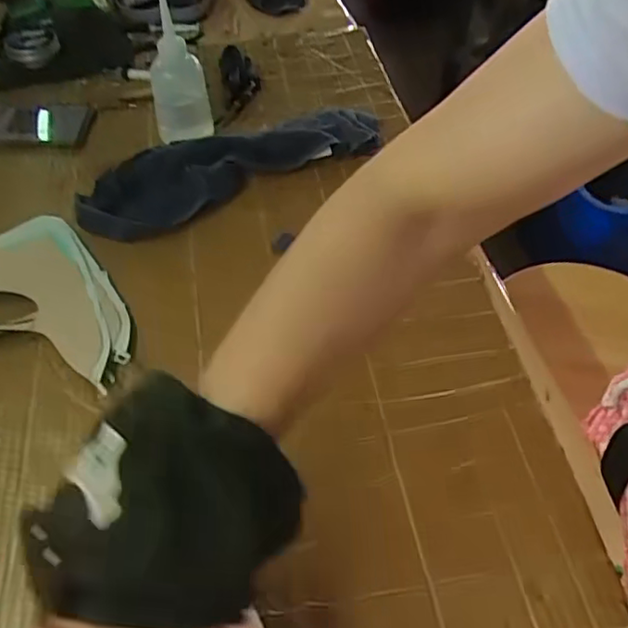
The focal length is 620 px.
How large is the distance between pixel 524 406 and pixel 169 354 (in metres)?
0.308

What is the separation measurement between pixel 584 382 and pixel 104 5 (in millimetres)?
824

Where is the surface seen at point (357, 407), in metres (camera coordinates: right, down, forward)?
(0.038, 0.079, 0.526)

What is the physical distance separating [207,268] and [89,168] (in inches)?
9.76

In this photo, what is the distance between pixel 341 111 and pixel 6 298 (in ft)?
1.440

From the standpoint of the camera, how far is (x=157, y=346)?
0.546 meters

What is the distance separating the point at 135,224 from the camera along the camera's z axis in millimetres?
640

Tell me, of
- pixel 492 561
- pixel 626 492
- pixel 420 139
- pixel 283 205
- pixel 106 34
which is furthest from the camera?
pixel 106 34

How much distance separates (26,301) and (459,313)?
406mm

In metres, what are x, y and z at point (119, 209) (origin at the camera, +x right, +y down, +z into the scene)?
(-0.201, -0.107, 0.634)

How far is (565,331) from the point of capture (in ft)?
2.525

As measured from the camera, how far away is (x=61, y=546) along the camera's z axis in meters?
0.276

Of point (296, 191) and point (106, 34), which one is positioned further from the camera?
point (106, 34)

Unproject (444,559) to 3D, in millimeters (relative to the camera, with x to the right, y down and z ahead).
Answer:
(94, 177, 444)

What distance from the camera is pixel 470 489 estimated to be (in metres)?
0.477

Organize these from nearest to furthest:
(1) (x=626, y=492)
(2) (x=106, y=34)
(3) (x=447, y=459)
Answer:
1. (1) (x=626, y=492)
2. (3) (x=447, y=459)
3. (2) (x=106, y=34)

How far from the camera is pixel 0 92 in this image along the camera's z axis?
805 millimetres

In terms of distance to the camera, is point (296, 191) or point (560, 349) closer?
point (296, 191)

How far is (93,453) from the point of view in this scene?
0.971ft

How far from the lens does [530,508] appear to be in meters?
0.469

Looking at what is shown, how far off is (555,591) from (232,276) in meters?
0.378

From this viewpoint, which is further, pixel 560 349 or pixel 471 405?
pixel 560 349

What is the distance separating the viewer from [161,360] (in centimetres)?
53.7
